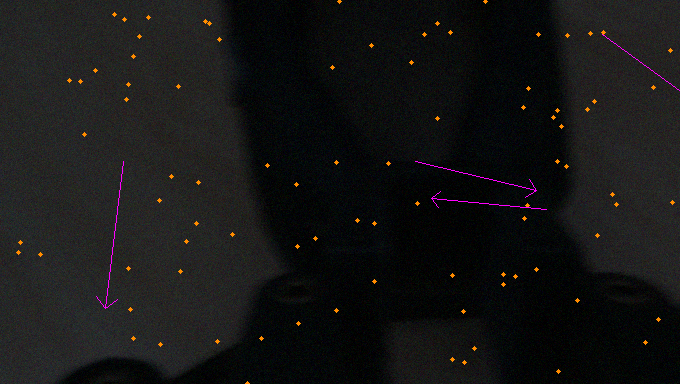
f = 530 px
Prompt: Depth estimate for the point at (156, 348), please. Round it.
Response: about 16 centimeters

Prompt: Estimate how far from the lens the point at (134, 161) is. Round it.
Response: about 21 centimeters

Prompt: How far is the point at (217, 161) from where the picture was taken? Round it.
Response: about 20 centimeters

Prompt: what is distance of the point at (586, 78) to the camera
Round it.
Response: about 20 centimeters

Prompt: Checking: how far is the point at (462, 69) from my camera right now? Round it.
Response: about 21 centimeters

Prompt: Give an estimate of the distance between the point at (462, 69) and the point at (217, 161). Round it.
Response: about 10 centimeters

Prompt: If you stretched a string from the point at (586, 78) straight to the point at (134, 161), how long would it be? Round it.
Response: about 18 centimeters

